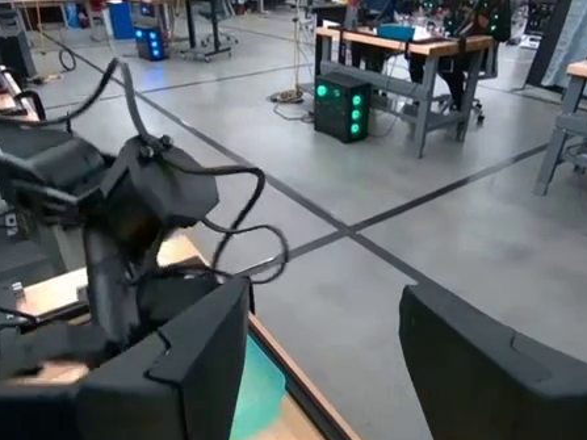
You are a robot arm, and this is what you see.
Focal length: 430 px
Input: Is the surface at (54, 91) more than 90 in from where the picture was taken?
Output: yes
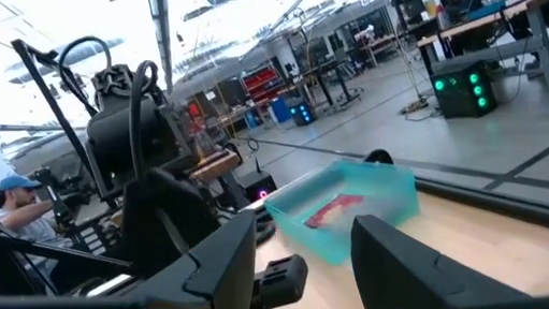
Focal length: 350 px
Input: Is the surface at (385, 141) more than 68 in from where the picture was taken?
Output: yes
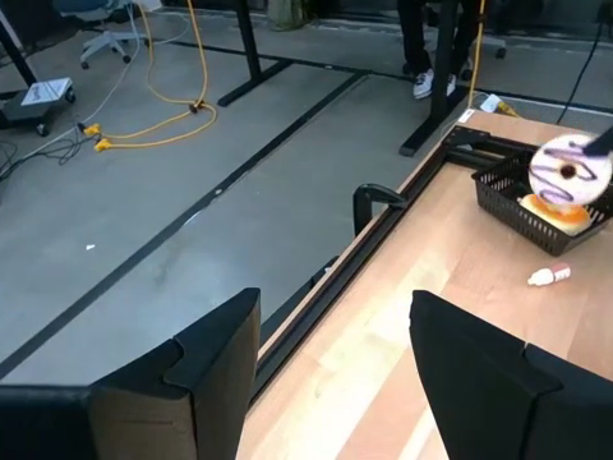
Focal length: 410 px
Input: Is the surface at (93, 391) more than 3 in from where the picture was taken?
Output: no
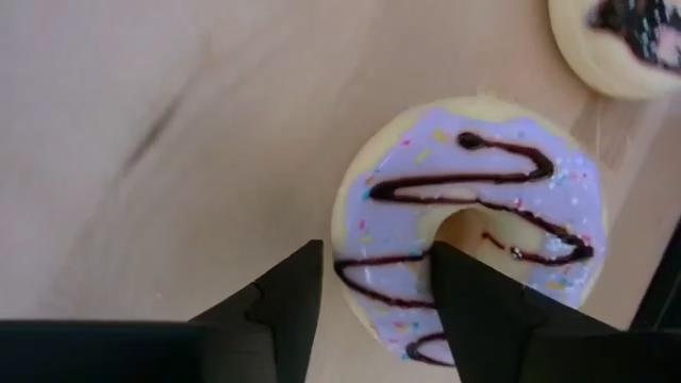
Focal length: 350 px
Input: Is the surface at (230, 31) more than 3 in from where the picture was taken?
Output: yes
